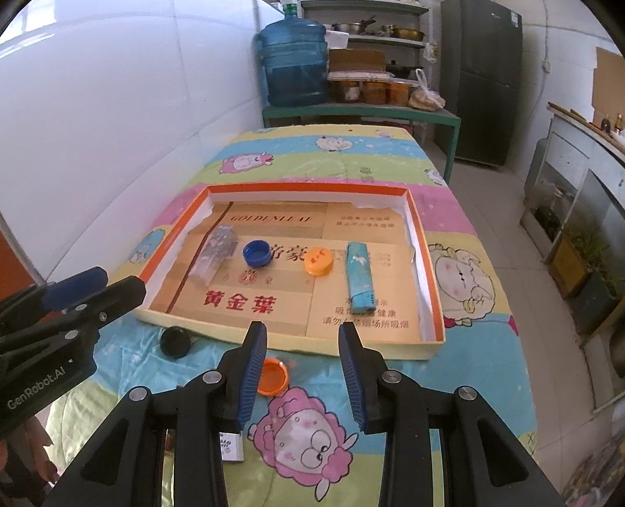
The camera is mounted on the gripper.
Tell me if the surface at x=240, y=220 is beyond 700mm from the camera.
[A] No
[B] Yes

[A] No

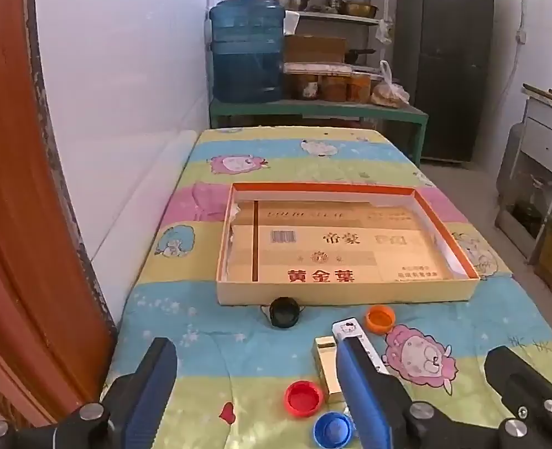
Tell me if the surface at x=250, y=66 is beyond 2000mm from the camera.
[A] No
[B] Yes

[A] No

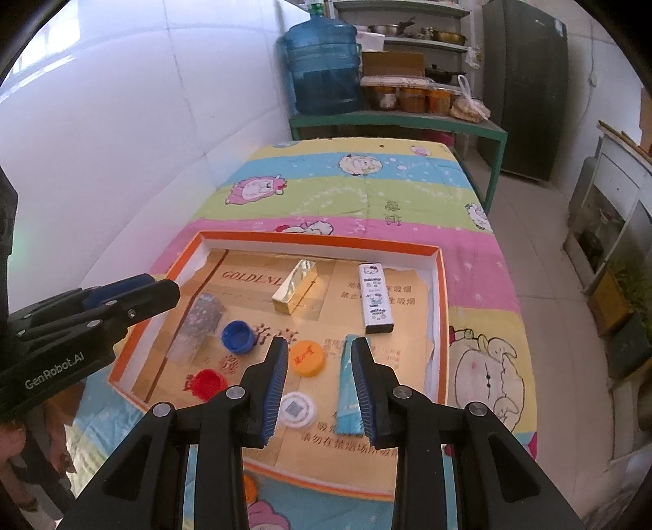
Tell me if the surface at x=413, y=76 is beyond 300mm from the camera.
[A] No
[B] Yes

[B] Yes

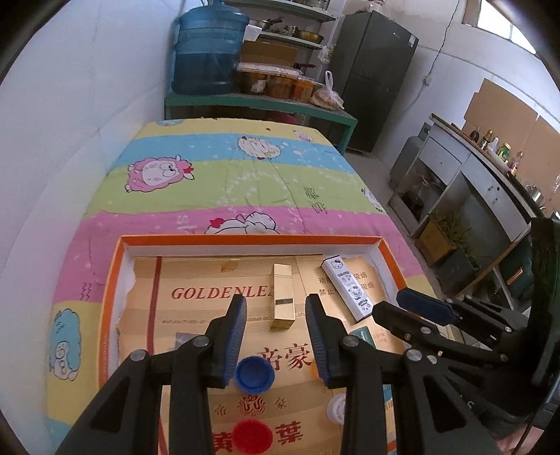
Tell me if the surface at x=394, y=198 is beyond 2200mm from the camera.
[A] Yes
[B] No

[B] No

